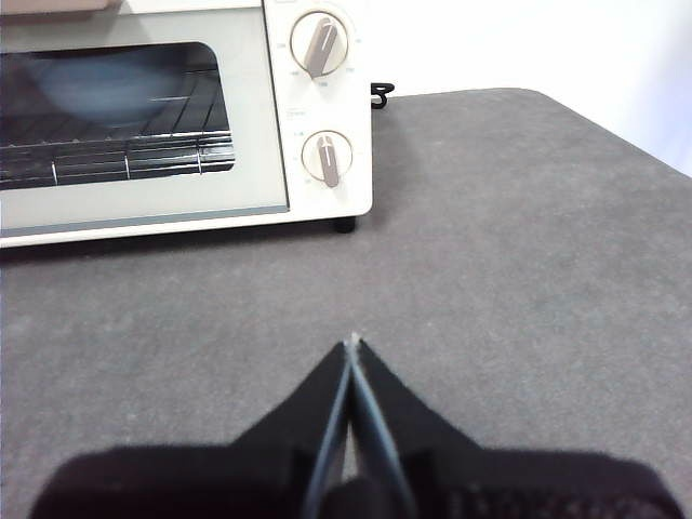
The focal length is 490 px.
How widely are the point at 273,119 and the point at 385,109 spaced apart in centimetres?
39.4

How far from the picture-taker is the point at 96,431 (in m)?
0.254

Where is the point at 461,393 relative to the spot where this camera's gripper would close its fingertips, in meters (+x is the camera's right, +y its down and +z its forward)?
(0.059, 0.050, 0.138)

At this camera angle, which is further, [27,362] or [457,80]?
[457,80]

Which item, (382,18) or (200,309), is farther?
(382,18)

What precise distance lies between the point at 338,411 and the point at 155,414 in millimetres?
201

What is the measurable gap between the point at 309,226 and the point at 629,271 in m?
0.253

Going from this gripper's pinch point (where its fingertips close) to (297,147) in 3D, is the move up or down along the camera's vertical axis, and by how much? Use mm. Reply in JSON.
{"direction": "up", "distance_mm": 105}

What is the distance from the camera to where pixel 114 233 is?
1.198 feet

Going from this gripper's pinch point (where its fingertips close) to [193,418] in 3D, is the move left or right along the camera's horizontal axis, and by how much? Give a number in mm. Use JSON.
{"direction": "left", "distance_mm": 86}

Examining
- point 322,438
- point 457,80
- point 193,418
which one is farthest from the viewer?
point 457,80

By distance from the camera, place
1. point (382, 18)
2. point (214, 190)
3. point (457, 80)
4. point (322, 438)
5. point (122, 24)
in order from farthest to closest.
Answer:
point (457, 80)
point (382, 18)
point (214, 190)
point (122, 24)
point (322, 438)

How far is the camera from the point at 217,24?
298mm

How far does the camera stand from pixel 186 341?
309 mm

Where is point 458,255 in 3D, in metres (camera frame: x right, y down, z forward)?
(0.082, -0.002, 0.385)

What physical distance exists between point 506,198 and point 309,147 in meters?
0.213

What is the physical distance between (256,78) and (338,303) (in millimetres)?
159

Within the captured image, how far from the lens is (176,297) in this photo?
13.59 inches

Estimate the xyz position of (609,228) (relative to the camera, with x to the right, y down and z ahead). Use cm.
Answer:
(21.6, -2.5, 41.5)

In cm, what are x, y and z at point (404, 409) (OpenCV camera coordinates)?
(0.9, 2.8, 9.2)

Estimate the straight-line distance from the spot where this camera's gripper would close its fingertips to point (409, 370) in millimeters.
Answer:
161

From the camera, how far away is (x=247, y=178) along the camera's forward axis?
14.15 inches

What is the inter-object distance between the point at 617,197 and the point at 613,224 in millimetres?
55

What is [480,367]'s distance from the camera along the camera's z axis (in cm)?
28.8

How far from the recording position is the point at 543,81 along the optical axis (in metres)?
0.783

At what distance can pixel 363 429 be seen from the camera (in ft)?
0.338
